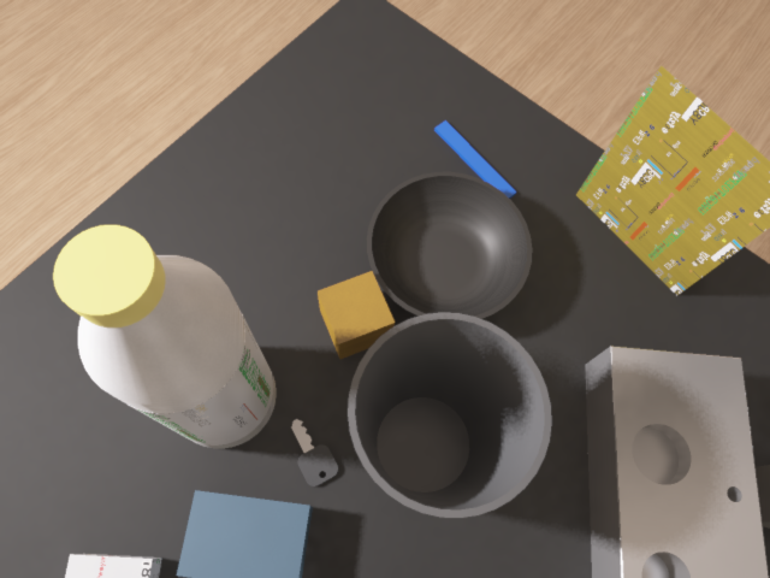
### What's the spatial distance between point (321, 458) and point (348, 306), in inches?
3.4

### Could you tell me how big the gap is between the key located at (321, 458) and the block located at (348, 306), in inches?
1.7

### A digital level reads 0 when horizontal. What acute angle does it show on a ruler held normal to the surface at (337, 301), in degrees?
90

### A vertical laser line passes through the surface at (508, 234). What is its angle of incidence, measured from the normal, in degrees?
56

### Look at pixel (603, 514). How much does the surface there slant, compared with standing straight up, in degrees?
0

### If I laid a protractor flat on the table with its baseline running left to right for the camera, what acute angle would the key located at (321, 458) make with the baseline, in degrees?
61

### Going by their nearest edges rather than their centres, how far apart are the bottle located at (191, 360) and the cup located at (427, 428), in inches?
1.9

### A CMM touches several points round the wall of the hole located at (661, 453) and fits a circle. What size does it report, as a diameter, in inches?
1.2

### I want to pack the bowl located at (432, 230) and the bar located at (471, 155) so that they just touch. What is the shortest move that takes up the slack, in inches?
0.9

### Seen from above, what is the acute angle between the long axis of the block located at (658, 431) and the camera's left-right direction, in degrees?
85

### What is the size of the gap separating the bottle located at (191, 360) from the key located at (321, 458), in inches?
0.5

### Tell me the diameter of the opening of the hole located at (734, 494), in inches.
0.3

